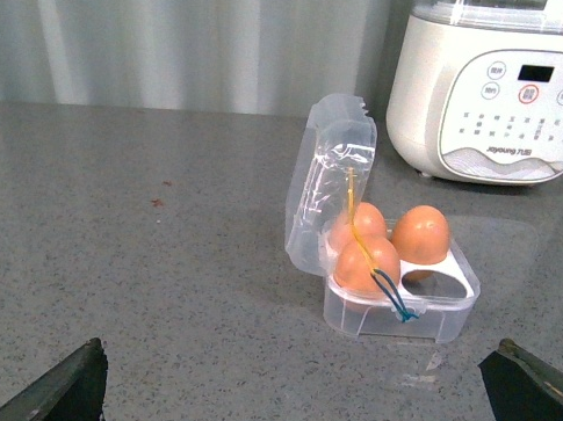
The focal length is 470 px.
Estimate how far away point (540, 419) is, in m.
0.083
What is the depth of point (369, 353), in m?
0.295
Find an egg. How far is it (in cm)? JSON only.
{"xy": [353, 268], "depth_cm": 29.3}
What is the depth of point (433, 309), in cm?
28.7
